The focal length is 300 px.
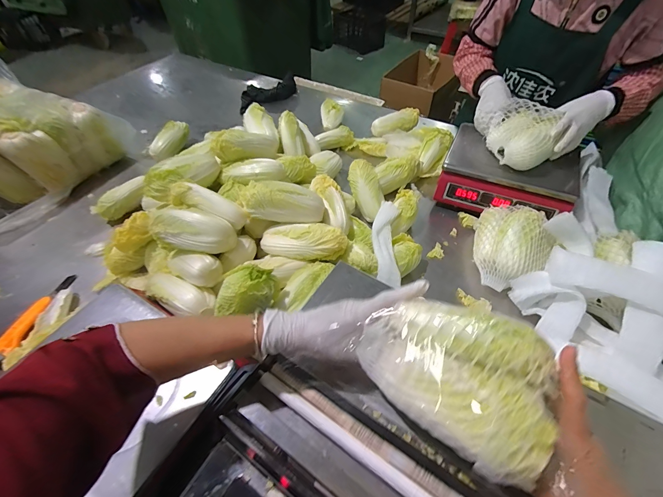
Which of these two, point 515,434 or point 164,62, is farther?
point 164,62

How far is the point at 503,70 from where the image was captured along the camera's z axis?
2.785 ft

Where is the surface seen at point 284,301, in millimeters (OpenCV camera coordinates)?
(-76, 85, 493)

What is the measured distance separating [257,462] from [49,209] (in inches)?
36.56

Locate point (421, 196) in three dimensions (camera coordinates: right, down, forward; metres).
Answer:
(0.248, -0.143, 0.840)

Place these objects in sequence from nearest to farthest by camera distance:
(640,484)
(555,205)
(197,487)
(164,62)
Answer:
(640,484) < (197,487) < (555,205) < (164,62)

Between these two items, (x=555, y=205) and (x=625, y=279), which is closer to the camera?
(x=625, y=279)

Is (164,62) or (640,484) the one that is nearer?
(640,484)

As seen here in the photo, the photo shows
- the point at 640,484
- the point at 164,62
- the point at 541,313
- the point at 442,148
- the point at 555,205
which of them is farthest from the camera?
the point at 164,62

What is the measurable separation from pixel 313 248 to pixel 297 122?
0.425 meters

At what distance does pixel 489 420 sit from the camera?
261mm

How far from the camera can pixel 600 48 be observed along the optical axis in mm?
719

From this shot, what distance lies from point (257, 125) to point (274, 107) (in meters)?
0.413

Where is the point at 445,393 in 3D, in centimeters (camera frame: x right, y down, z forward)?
(10.6, 13.5, 28.4)

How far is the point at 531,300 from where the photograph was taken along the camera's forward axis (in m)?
0.572

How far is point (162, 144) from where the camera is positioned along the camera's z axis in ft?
3.059

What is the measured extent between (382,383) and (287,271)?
0.983 feet

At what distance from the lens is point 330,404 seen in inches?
14.39

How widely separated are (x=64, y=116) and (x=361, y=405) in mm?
1084

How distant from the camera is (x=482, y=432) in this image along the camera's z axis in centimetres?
25.9

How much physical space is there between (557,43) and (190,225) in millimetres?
959

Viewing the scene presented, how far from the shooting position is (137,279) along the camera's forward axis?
26.32 inches

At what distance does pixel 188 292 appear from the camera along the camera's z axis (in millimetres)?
544
